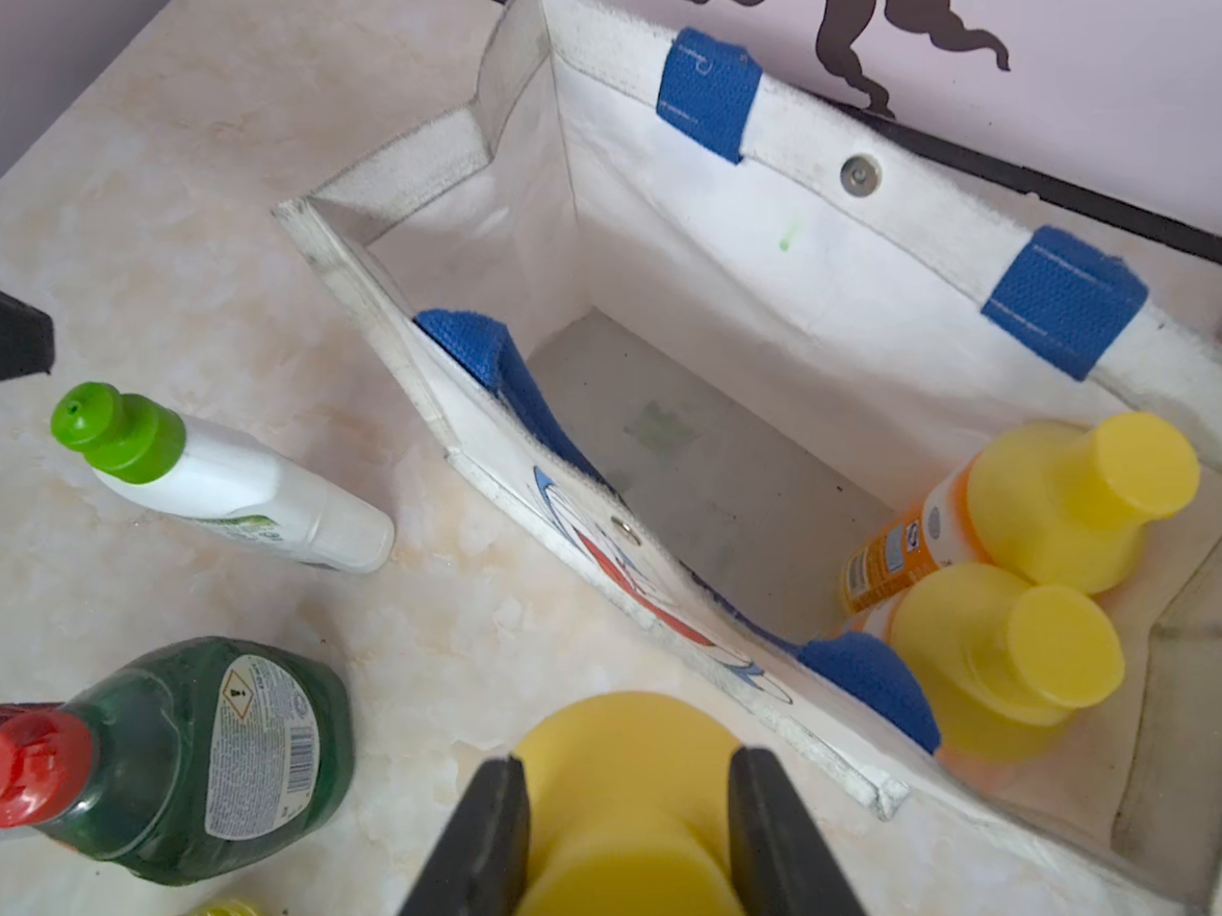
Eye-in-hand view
what is distance of the white bottle located at column 180, row 463 to the camera
Report lengths in centimeters. Reply in plain English. Answer: Estimated at 28.3 centimeters.
what is distance of the white shopping bag located at column 638, row 185 to the camera
Report lengths in centimeters. Reply in plain English. Answer: Estimated at 33.3 centimeters.
How much jaw opening does the white bottle located at column 180, row 463 require in centimeters? Reply in plain English. Answer: 4.2 centimeters wide.
If you measured straight from the white bottle located at column 180, row 463 to the white shopping bag located at column 638, row 185 with a ruler, what would you get in centimeters? Reply in plain English. Answer: About 22.6 centimeters apart.
